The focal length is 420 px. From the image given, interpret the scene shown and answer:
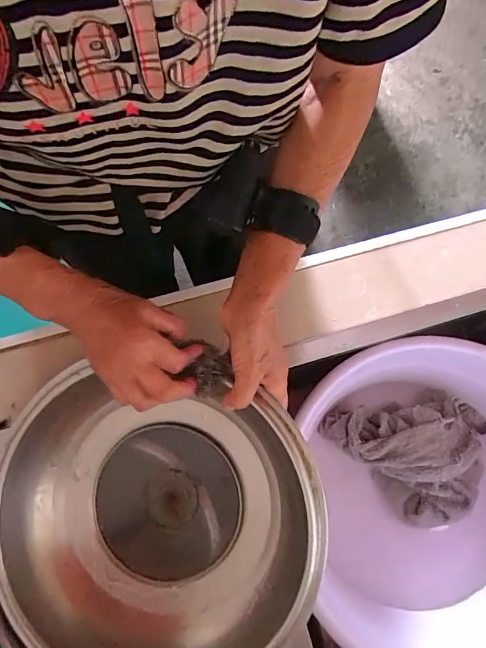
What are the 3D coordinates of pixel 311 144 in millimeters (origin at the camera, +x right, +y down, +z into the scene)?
(54, -141, 329)

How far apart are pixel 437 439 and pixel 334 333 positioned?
0.211 meters

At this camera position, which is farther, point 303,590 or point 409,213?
point 409,213

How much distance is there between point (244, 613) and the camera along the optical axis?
1.286 feet

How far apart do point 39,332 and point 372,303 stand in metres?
0.387

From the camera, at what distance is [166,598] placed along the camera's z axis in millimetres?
431

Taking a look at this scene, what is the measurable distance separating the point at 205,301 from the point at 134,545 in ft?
0.937

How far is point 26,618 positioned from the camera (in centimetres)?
38.2

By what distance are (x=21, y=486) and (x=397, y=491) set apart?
472 mm

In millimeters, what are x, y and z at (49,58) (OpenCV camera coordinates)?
(-97, -133, 210)

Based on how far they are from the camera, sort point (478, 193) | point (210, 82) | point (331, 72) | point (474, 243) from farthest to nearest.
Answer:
point (478, 193) → point (474, 243) → point (331, 72) → point (210, 82)

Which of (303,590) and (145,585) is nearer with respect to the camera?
(303,590)

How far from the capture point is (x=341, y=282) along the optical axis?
496 mm

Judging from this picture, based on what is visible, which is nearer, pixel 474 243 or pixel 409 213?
pixel 474 243

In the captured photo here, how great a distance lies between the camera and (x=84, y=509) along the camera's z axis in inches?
17.89

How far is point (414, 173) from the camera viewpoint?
1350mm

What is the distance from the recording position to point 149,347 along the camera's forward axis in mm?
345

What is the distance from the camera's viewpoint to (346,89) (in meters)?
0.316

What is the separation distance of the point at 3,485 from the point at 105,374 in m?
0.175

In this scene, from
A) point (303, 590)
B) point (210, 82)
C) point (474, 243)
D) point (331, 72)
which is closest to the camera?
point (210, 82)

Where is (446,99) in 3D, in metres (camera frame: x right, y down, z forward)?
(0.674, -0.741, 1.387)

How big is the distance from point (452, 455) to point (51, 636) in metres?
0.493

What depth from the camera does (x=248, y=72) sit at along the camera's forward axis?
259mm
